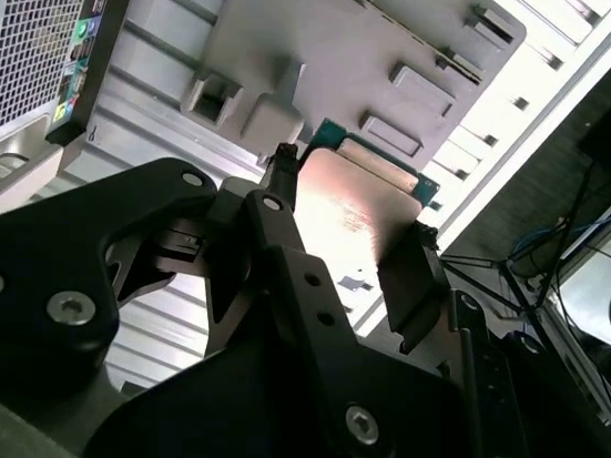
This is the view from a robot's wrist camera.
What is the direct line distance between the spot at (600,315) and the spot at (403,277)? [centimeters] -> Around 162.3 centimeters, point to point.
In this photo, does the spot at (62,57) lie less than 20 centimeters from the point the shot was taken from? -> no
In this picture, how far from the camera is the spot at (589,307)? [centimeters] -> The spot at (589,307) sits about 140.9 centimeters away.
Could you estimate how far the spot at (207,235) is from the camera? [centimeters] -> The spot at (207,235) sits about 10.4 centimeters away.
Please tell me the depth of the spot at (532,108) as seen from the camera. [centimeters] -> It's 38.4 centimeters away.
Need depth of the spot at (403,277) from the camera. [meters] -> Roughly 0.140 meters.
